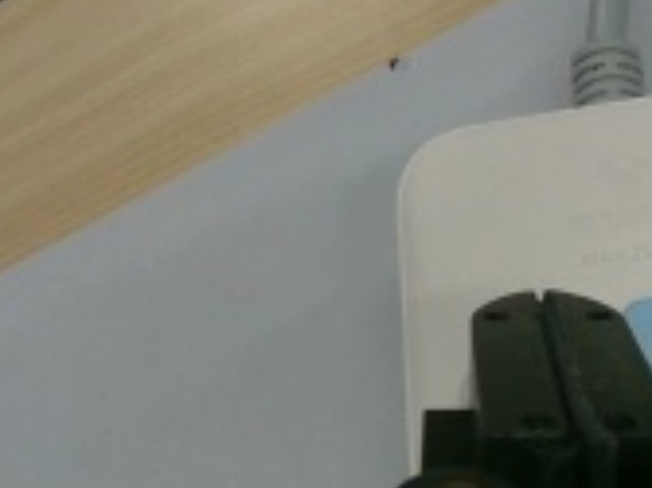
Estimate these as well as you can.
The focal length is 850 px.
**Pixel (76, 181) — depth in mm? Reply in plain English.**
225mm or so.

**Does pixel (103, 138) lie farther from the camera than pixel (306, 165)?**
Yes.

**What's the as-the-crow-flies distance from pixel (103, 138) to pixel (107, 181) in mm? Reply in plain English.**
Around 13mm.

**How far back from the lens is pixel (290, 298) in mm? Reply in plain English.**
It's 167mm away.

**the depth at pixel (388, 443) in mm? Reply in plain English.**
The depth is 148mm.

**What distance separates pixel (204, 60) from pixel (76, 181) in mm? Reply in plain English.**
About 44mm apart.

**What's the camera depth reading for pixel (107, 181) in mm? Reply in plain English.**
Approximately 222mm.

